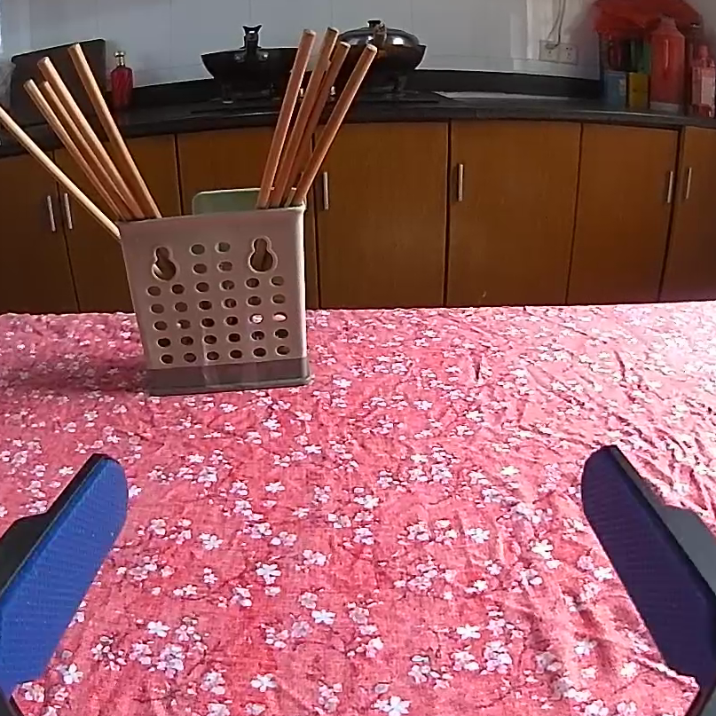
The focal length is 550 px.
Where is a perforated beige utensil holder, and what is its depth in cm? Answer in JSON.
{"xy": [216, 276], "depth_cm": 38.2}
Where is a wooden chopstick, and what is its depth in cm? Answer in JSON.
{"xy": [295, 75], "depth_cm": 29.8}
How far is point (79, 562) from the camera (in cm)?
8.3
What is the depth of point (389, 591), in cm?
24.7
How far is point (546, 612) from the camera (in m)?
0.23
